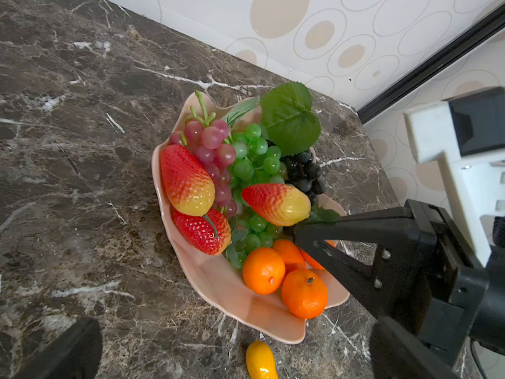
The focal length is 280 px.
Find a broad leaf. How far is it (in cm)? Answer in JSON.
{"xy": [290, 117], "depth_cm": 31.3}
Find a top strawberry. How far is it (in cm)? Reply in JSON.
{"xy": [274, 203], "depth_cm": 21.5}
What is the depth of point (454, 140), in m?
0.16
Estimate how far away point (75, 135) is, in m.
0.27
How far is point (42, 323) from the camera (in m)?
0.20
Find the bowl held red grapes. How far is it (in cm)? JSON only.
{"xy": [210, 144], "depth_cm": 23.2}
